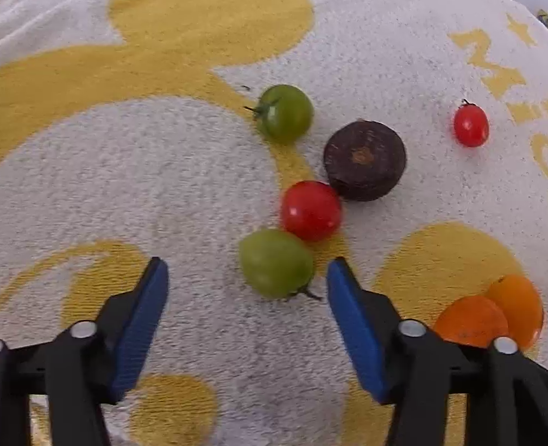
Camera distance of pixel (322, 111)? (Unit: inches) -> Somewhere near 7.1 inches.
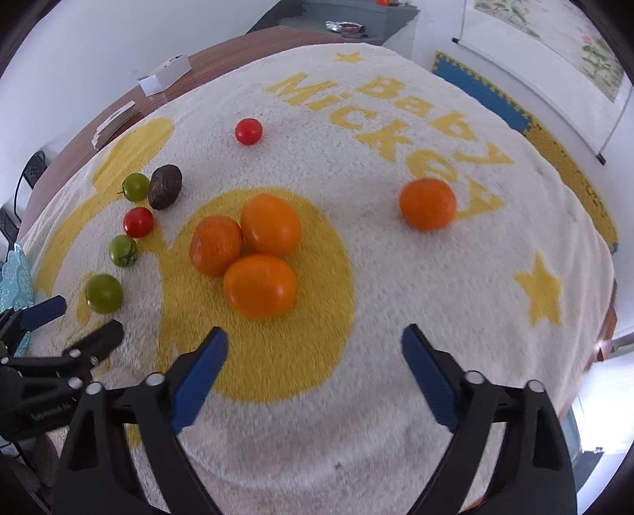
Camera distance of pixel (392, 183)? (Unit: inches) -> Somewhere near 6.9 inches.
